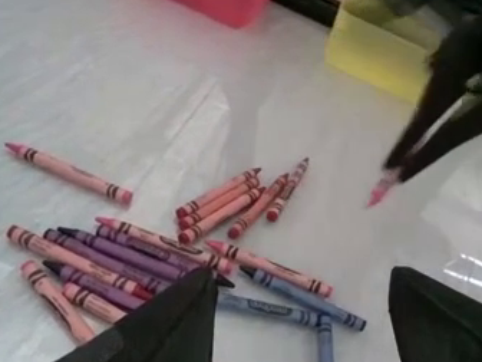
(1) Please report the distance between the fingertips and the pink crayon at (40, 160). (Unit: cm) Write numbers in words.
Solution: Twenty-seven centimetres
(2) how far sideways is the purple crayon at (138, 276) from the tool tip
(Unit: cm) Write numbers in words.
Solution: Left: eight centimetres
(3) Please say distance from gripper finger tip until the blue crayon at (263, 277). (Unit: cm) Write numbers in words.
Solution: Twenty centimetres
